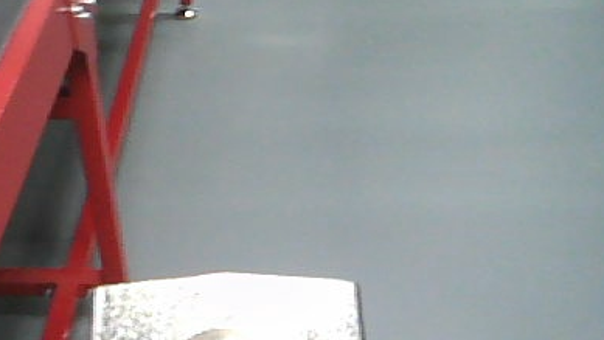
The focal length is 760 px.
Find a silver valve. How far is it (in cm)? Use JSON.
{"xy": [225, 328], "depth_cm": 15.6}
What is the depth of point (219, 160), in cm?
193.1
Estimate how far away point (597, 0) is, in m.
2.48
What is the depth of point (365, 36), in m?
2.36
